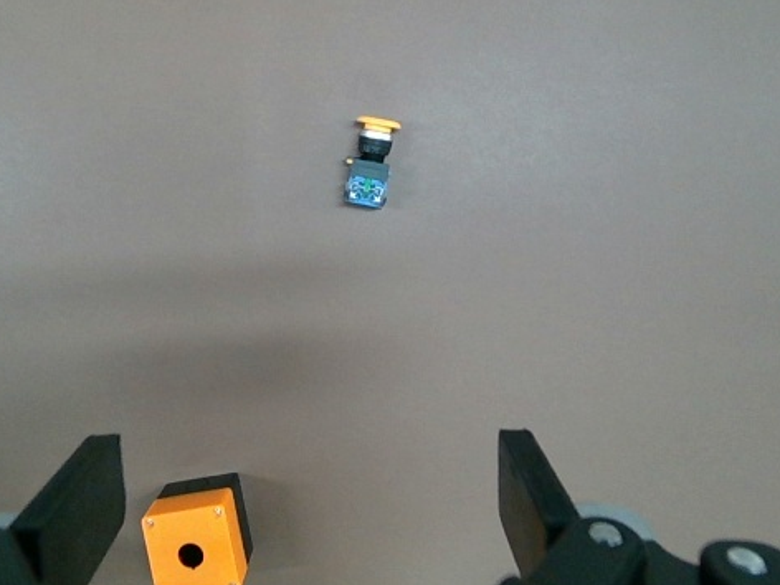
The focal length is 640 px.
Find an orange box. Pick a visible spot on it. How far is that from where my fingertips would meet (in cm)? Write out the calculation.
Where the fingertips would meet: pixel (310, 443), depth ≈ 16.4 cm
Orange box: pixel (197, 539), depth ≈ 53.3 cm
Forward = object depth − fingertip depth = 53.3 − 16.4 = 36.9 cm
Right of the fingertips ≈ -12.0 cm
Down from the fingertips ≈ 21.6 cm
Total distance = √(forward² + right² + down²) = √(36.9² + (-12.0)² + 21.6²) = 44.4 cm
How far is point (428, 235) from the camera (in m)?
0.579
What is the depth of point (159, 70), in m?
0.578
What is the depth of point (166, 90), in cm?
57.9
